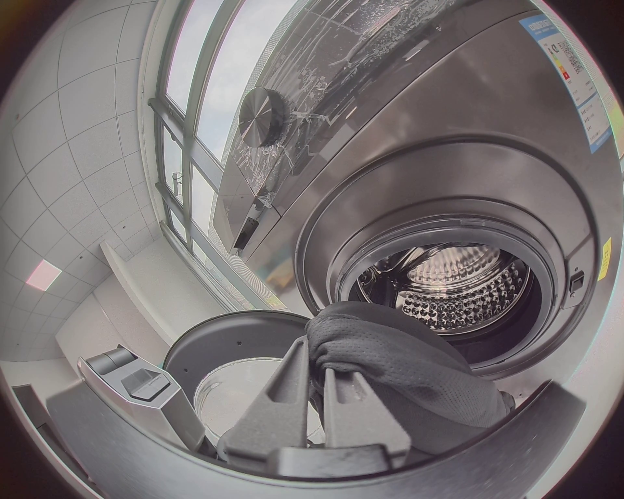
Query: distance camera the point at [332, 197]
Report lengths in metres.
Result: 0.162 m
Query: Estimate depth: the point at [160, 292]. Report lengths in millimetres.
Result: 2534 mm
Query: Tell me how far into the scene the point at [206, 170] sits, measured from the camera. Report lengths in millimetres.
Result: 1150 mm
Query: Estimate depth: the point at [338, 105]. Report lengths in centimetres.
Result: 10.2 cm
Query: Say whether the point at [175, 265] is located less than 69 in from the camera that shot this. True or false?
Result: False
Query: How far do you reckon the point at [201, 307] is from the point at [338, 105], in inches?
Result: 150.3 in
